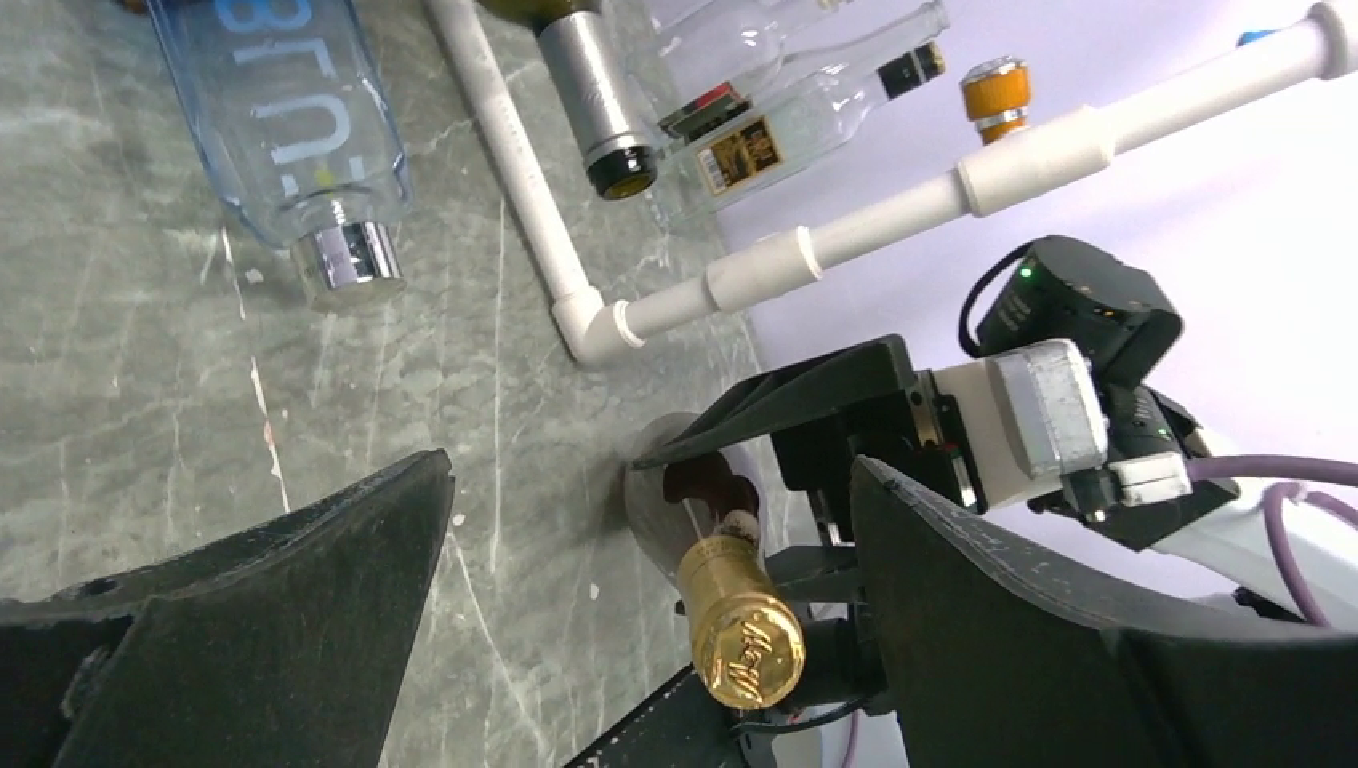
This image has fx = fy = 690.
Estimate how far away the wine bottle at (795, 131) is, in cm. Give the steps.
True size ~ 6.5 cm
Opposite edges: (777, 97), (813, 163)
Size in the image = sqrt((813 - 777)**2 + (163 - 97)**2) = 75 px
Depth = focal length * true size / size in the image = 690 * 6.5 / 75 = 59.8 cm
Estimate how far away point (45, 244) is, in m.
0.229
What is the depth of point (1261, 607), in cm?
42.8
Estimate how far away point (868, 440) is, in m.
0.299
